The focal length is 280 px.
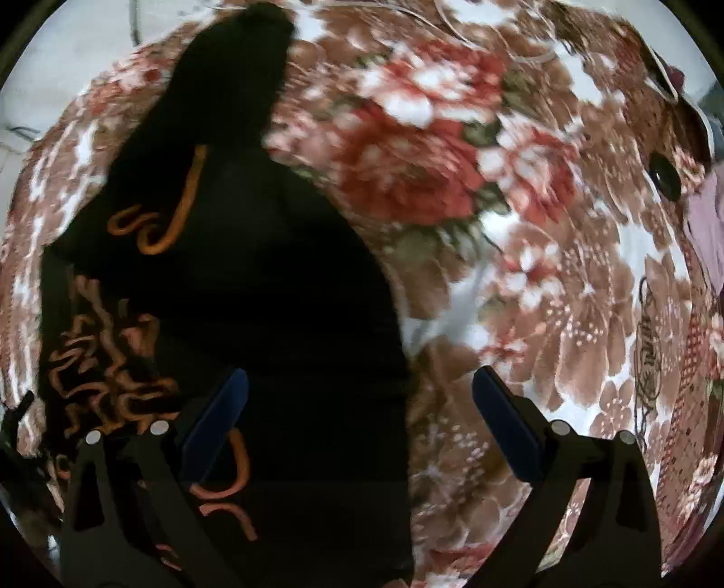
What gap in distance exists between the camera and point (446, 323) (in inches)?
8.21

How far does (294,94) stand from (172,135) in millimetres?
147

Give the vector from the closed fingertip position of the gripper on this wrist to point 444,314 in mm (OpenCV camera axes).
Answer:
(63, -20, 81)

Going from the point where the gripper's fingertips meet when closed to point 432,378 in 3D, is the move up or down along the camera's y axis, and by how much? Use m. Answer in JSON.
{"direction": "down", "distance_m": 0.029}

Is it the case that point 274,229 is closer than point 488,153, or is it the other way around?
point 274,229

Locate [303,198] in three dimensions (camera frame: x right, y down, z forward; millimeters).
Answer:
(-43, -71, 197)

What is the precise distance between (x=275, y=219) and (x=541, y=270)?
0.224m

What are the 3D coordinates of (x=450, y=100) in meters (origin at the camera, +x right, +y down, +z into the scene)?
(0.094, -0.206, 0.235)

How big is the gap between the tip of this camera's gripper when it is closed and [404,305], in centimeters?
9.4

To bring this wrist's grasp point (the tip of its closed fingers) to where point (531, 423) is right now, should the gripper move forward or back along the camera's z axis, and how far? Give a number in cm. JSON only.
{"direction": "back", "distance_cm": 6.1}

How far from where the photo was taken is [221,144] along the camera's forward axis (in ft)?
0.692

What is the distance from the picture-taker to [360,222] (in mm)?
223

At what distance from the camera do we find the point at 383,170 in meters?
0.229

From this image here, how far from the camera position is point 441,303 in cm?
21.1

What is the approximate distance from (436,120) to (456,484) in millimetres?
338

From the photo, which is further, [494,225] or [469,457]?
[494,225]

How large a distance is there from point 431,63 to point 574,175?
204 mm

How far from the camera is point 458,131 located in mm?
232

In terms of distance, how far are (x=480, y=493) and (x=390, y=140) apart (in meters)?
0.330

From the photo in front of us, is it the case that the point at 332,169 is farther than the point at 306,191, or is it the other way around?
the point at 332,169

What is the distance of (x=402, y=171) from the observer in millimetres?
228

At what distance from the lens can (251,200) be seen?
0.636 feet

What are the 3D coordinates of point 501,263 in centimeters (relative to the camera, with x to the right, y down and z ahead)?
(11.7, -2.5, 21.2)

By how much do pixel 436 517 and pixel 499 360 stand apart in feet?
0.486

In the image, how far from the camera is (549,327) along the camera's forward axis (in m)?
0.201
